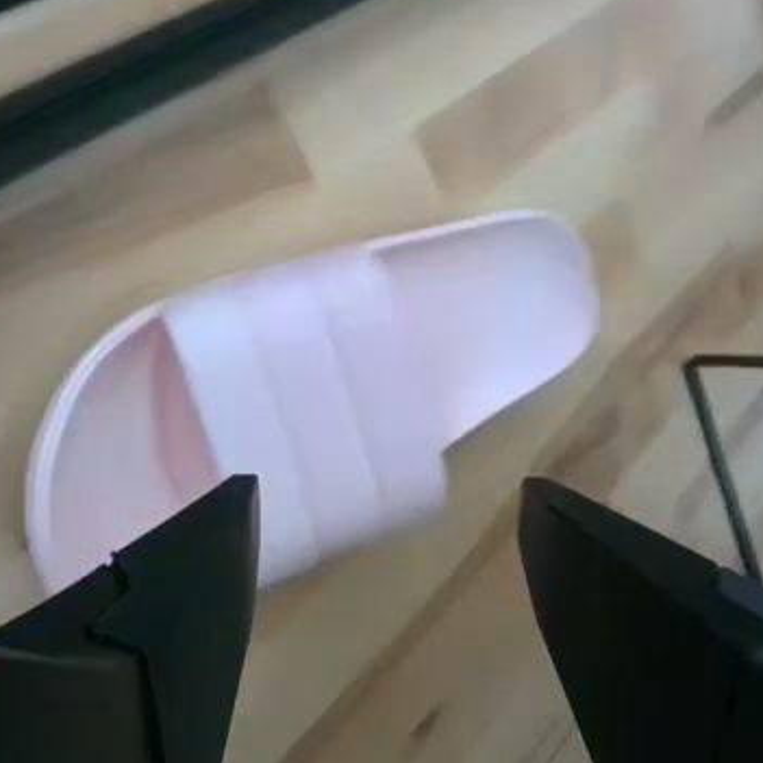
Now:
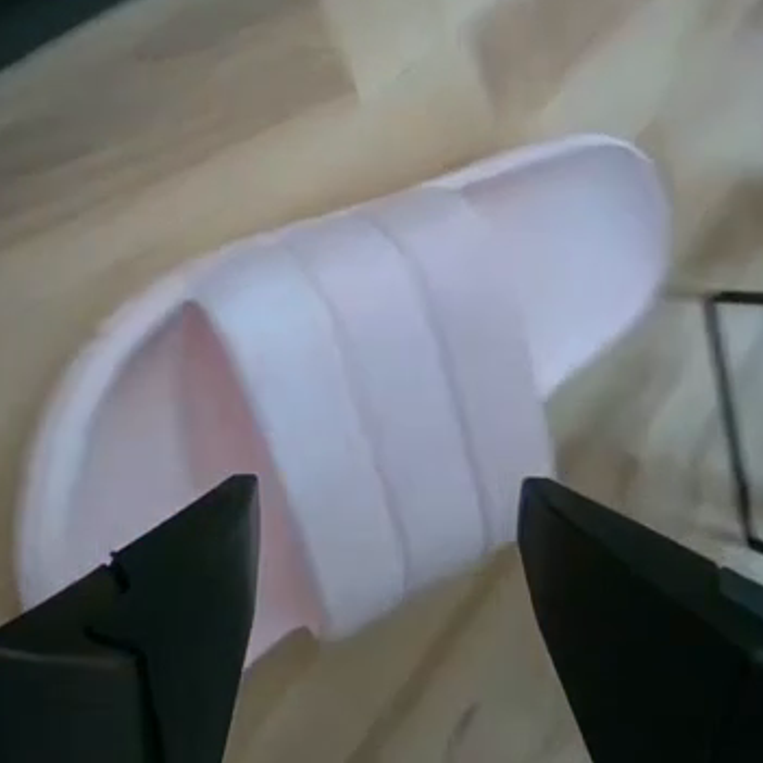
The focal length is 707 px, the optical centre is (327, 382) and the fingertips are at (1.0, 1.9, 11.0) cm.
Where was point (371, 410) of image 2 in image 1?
[290, 415]
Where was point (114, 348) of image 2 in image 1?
[102, 352]
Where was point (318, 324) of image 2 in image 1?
[250, 345]
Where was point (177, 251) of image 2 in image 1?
[164, 293]
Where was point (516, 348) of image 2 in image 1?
[429, 387]
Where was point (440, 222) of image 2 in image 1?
[349, 276]
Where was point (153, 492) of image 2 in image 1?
[132, 465]
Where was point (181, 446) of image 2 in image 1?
[153, 431]
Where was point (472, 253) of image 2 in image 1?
[380, 302]
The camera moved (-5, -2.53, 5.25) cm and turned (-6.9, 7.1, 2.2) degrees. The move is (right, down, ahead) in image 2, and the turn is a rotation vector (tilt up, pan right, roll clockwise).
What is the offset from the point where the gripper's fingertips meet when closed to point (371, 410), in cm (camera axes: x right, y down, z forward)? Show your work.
In image 1: (290, 415)
Lens distortion: small
Corrected for the turn = (290, 415) rotated by (6.9, -7.1, -2.2) degrees = (201, 333)
Disparity in x = 201 - 371 = -170 px
Pixels from centre = 201 - 327 = -126 px
Depth = (focal length * move right - pixels from centre * move ahead) / disparity = (707 * (-5) - (-126) * 5.25) / (-170) = (-3535 - (-661.5)) / (-170) = -2873.5 / (-170) = 16.9 cm
Right of the camera = (x - centre x) * depth / focal length = (371 - 327) * 16.9 / 707 = 1.1 cm
Down from the camera = (y - centre y) * depth / focal length = (410 - 382) * 16.9 / 707 = 0.7 cm
From the fingertips = (right, down, depth) - fingertips = (1.1, 0.7, 16.9) - (1.0, 1.9, 11.0) = (0.1, -1.2, 5.9) cm
Would the fingertips close on that exact spot? no
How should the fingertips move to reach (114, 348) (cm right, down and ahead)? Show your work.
In image 1: (102, 352)
Lens distortion: small
Corrected for the turn = (102, 352) rotated by (6.9, -7.1, -2.2) degrees = (-5, 273)
Disparity in x = -5 - 114 = -119 px
Pixels from centre = -5 - 327 = -332 px
Depth = (focal length * move right - pixels from centre * move ahead) / disparity = (707 * (-5) - (-332) * 5.25) / (-119) = (-3535 - (-1743)) / (-119) = -1792 / (-119) = 15.1 cm
Right of the camera = (x - centre x) * depth / focal length = (114 - 327) * 15.1 / 707 = -4.5 cm
Down from the camera = (y - centre y) * depth / focal length = (348 - 382) * 15.1 / 707 = -0.7 cm
From the fingertips = (right, down, depth) - fingertips = (-4.5, -0.7, 15.1) - (1.0, 1.9, 11.0) = (-5.5, -2.6, 4.1) cm
Would the fingertips close on that exact spot? no
